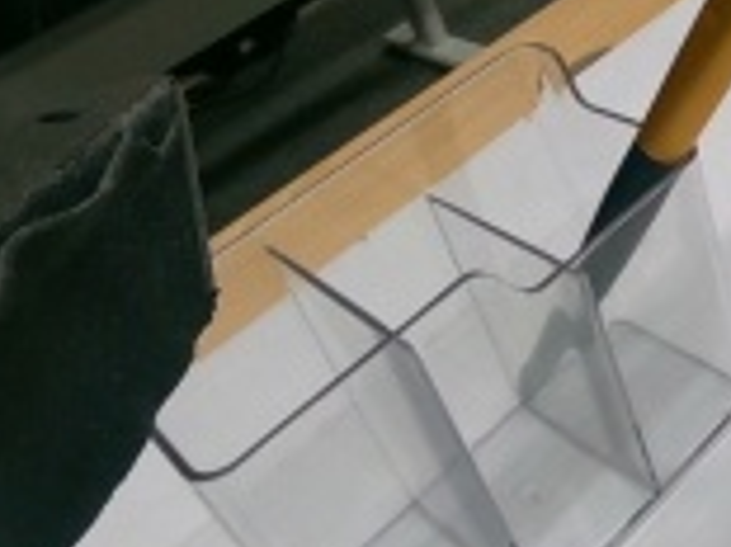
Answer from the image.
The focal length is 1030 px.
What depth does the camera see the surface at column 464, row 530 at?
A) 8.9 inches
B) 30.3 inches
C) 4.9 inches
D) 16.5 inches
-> A
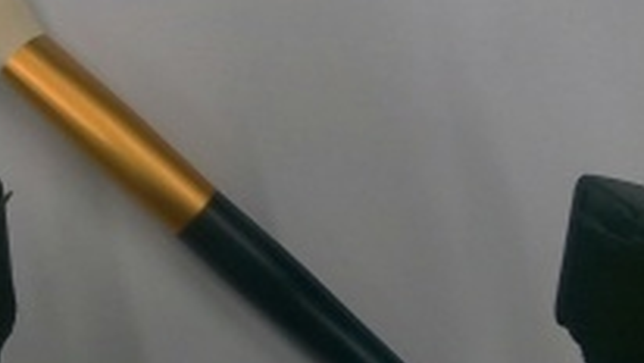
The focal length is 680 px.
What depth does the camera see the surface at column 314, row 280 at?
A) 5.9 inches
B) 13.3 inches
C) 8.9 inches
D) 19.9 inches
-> A
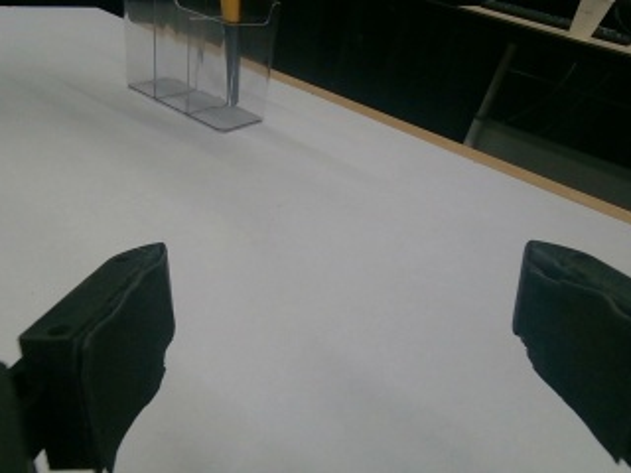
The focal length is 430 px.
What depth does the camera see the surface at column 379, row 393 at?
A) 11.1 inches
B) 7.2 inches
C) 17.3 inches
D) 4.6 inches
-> B
